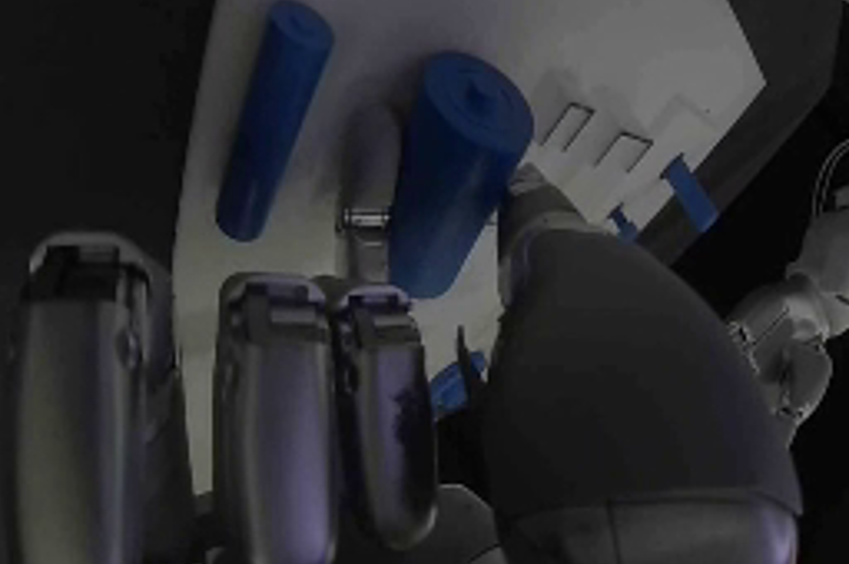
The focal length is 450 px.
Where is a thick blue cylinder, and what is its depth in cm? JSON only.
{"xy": [296, 41], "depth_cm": 8.3}
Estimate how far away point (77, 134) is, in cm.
8.3
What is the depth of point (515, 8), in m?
0.122
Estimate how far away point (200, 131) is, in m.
0.099
